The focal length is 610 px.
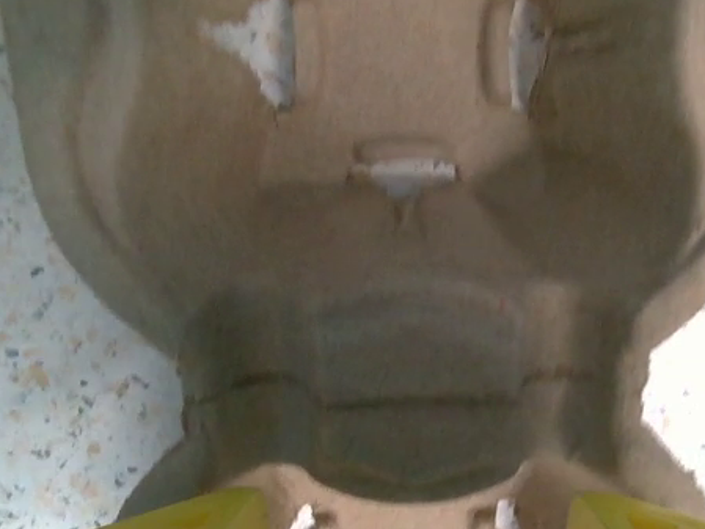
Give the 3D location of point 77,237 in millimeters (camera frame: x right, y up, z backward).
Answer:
(-37, 3, -87)

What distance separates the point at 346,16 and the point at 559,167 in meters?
0.050

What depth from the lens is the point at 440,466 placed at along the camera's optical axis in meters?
0.088

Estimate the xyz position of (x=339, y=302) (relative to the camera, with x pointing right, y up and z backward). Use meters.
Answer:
(-0.002, -0.005, -0.084)

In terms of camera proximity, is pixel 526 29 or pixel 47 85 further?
pixel 526 29

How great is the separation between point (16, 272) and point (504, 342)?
0.336 feet

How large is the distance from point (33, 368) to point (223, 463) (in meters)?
0.068

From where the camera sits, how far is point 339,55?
12.1cm

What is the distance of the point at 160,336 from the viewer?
0.296 feet

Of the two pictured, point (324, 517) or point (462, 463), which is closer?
point (462, 463)

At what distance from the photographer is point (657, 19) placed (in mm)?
84

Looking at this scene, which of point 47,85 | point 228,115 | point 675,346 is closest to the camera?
point 47,85

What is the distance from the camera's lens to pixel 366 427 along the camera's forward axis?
0.286ft

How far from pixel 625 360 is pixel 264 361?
0.054m

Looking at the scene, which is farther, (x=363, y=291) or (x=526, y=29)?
(x=526, y=29)

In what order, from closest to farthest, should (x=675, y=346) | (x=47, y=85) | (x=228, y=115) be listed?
(x=47, y=85) < (x=228, y=115) < (x=675, y=346)

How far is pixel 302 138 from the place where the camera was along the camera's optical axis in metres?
0.124

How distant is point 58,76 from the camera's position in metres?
0.082

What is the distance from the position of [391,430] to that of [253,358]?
0.90 inches

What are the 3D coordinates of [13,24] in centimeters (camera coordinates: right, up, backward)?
(-4.2, 3.0, -8.1)

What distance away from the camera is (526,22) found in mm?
118

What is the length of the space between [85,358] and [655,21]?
125 millimetres

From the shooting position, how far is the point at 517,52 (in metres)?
0.119
